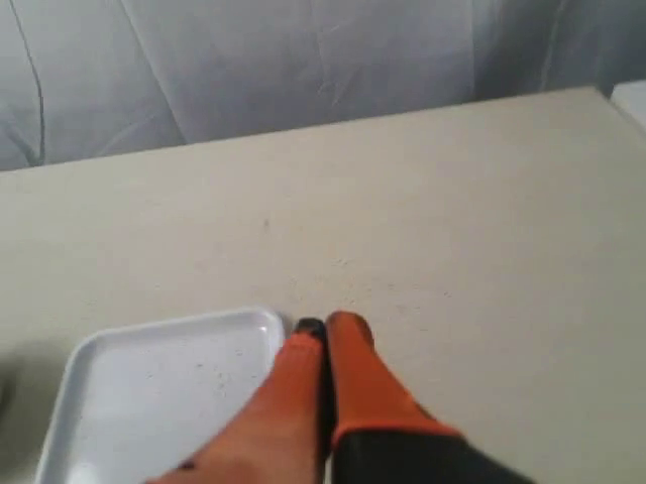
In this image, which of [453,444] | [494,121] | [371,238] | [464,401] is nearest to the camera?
[453,444]

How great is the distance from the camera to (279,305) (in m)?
0.472

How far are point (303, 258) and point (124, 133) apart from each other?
45.2 centimetres

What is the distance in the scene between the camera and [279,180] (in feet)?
1.984

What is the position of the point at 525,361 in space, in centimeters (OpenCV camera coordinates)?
(16.3, 11.2, 40.1)

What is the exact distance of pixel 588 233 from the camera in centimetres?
48.6

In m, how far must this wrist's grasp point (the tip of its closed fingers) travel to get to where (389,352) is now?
0.316

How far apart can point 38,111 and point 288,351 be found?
81.5 centimetres

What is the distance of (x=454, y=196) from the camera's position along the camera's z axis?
546 millimetres

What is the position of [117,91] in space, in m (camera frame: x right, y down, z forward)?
(-0.305, -0.196, 0.749)

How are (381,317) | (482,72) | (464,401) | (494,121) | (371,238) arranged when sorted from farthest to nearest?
1. (482,72)
2. (494,121)
3. (371,238)
4. (381,317)
5. (464,401)

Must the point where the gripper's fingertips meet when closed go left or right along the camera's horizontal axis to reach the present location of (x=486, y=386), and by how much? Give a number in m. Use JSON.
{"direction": "right", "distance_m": 0.126}

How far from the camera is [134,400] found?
0.420 m

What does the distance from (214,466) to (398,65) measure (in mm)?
738

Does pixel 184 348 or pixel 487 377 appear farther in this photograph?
pixel 184 348

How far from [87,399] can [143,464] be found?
84mm

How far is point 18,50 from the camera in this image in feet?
2.291

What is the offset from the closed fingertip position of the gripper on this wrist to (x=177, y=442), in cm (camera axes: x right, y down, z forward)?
(-11.4, 13.8, 27.1)

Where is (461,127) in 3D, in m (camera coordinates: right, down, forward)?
(0.178, -0.120, 0.634)

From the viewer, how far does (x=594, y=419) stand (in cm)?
36.2

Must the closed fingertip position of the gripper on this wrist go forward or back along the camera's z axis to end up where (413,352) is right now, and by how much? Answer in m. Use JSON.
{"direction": "forward", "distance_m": 0.299}

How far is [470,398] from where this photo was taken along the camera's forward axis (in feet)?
1.263

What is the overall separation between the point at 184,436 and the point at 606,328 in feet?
1.152

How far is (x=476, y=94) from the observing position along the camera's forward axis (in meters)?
0.781

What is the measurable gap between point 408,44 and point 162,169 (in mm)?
388

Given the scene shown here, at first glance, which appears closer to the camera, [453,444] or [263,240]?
[453,444]

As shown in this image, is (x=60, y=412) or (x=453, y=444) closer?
(x=453, y=444)
